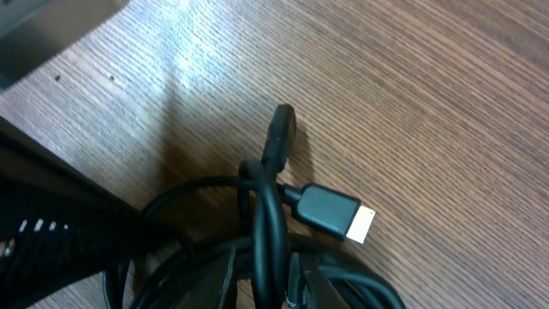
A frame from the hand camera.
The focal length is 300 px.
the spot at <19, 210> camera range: 0.08 m
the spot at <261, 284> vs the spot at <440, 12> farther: the spot at <440, 12>
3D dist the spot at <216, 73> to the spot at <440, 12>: 0.12 m
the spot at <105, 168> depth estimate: 0.16 m
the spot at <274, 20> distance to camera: 0.16 m
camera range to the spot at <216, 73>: 0.16 m
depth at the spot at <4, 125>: 0.10 m
